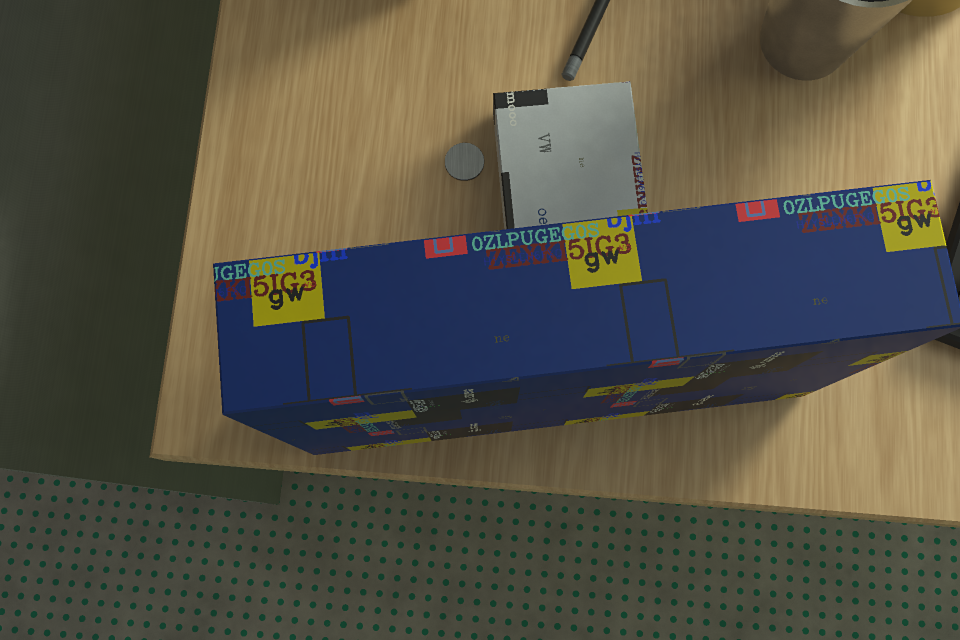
Operator: Figure out whether the box at column 580, row 318 or the coin at column 464, row 161 is nearer the camera. Format: JSON
Robot: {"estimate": "box"}
Operator: camera to the surface at column 130, row 156 distance pls
I need it in meters. Format: JSON
Robot: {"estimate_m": 0.769}
Operator: How far does the surface at column 532, row 222 lie from the point of view of this shot, in meters? Format: JSON
Robot: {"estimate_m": 0.509}
Operator: For this image, determine the depth of the surface at column 798, row 316. I need it in meters. Format: JSON
Robot: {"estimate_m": 0.339}
Operator: the depth at the surface at column 937, row 327, in meters? Format: JSON
Robot: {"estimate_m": 0.338}
Operator: The surface at column 359, row 302 vs the surface at column 693, row 386, which is nearer the lens? Format: JSON
Robot: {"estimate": "surface at column 359, row 302"}
Operator: Estimate how far from the lens the surface at column 809, row 355 is. I need it in meters. Format: JSON
Robot: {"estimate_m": 0.364}
Operator: Find the real distance, not the image one, between the coin at column 464, row 161 and the surface at column 937, row 327. I need it in meters. Format: JSON
Robot: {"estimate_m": 0.280}
